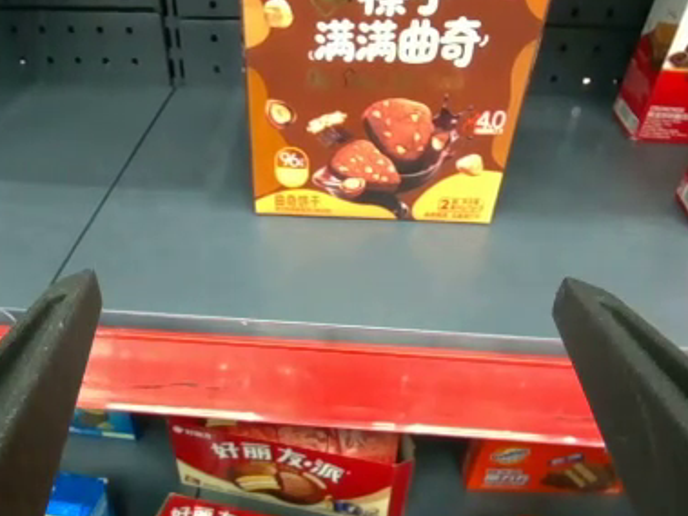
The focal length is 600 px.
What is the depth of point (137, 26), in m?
0.463
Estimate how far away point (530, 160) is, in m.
0.396
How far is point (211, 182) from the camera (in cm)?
37.2
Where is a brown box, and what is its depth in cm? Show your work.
Location: (398, 102)
Edge pixels: (249, 103), (520, 103)
Size in the image = 520 - 249 = 271 px
Real size: about 13.2 cm
Distance = focal length * real size / size in the image = 600 * 13.2 / 271 = 29.2 cm
